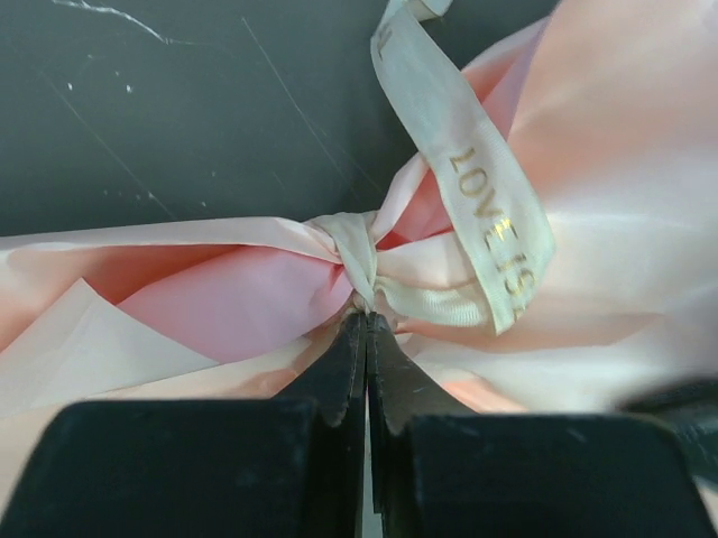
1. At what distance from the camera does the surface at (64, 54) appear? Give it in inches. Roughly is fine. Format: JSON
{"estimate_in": 7}
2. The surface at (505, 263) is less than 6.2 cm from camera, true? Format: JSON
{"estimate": false}
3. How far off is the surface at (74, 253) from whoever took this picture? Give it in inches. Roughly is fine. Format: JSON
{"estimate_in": 5}
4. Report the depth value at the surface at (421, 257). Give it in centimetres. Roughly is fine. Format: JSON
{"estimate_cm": 14}
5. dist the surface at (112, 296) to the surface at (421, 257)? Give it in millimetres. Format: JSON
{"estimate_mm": 96}
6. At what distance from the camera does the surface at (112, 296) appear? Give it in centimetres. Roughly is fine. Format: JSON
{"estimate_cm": 13}
